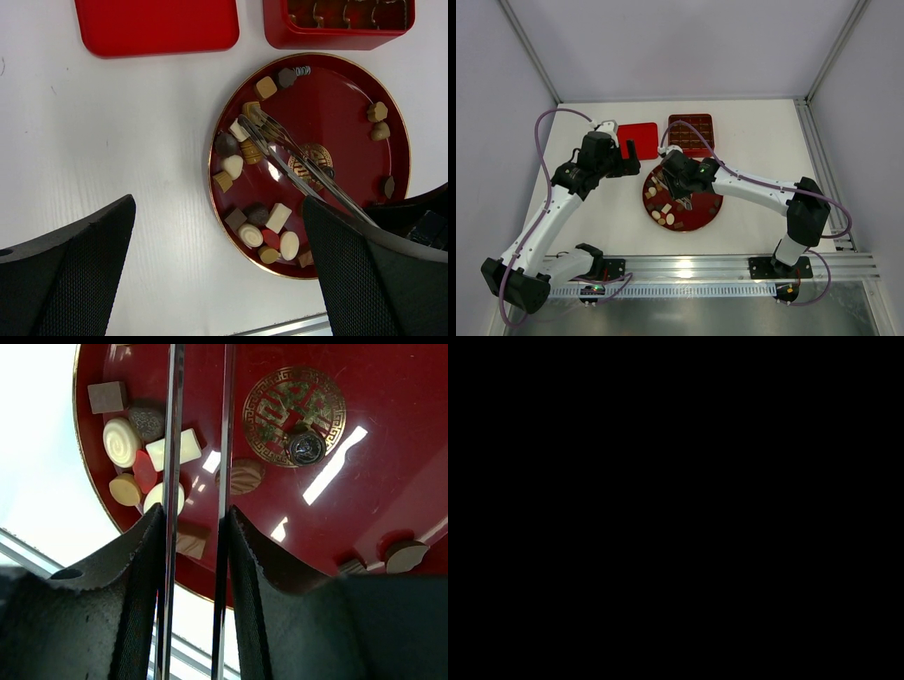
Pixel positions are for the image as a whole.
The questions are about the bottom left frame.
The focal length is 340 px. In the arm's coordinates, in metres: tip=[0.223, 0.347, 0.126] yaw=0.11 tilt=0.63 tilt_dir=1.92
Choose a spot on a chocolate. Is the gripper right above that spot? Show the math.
Chocolate: pixel (124, 442)
Going straight down, the gripper lands at: (222, 459)
Gap right in the picture ≈ -0.070 m
Gap up in the picture ≈ 0.013 m
Picture right, in the arm's axes = (cos(yaw), sin(yaw)) = (cos(0.11), sin(0.11)) = (0.994, 0.110)
Picture up, in the arm's axes = (-sin(yaw), cos(yaw)) = (-0.110, 0.994)
Move = gap right × picture right + gap up × picture up = -0.070 × (0.994, 0.110) + 0.013 × (-0.110, 0.994) = (-0.071, 0.005) m
Goal = tip + move = (0.223, 0.347) + (-0.071, 0.005) = (0.152, 0.352) m
Distance to move = √((-0.071)² + 0.005²) = 0.071 m
Lined up (within 0.02 m)? 0.071 ≥ 0.02, so no
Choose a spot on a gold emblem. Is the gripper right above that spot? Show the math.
Gold emblem: pixel (269, 407)
Going straight down, the gripper lands at: (222, 459)
Gap right in the picture ≈ 0.032 m
Gap up in the picture ≈ 0.038 m
Picture right, in the arm's axes = (cos(yaw), sin(yaw)) = (cos(0.11), sin(0.11)) = (0.994, 0.110)
Picture up, in the arm's axes = (-sin(yaw), cos(yaw)) = (-0.110, 0.994)
Move = gap right × picture right + gap up × picture up = 0.032 × (0.994, 0.110) + 0.038 × (-0.110, 0.994) = (0.028, 0.041) m
Goal = tip + move = (0.223, 0.347) + (0.028, 0.041) = (0.251, 0.388) m
Distance to move = √(0.028² + 0.041²) = 0.050 m
Lined up (within 0.02 m)? 0.050 ≥ 0.02, so no
